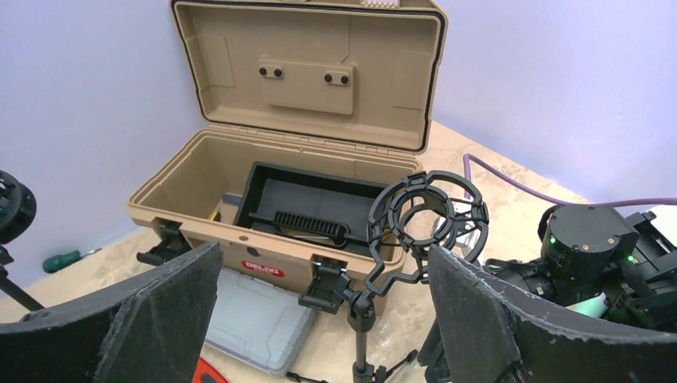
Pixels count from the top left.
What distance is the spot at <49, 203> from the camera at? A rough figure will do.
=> The camera sees the spot at <49, 203> at a depth of 62 centimeters.
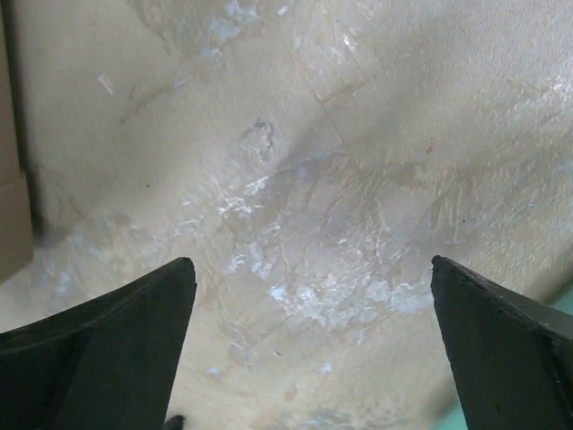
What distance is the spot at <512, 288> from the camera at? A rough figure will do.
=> The camera sees the spot at <512, 288> at a depth of 18 centimeters.
